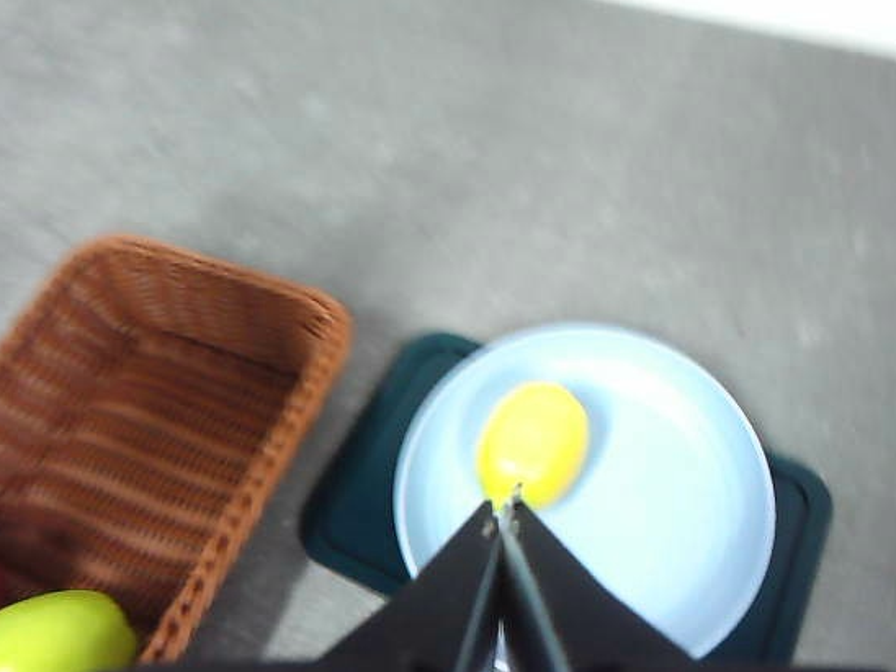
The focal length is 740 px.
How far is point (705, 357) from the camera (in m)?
0.463
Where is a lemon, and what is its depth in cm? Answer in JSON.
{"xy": [532, 442], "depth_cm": 37.8}
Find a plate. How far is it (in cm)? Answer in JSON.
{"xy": [687, 494], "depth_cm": 40.7}
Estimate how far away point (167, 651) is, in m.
0.335
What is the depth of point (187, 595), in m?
0.347
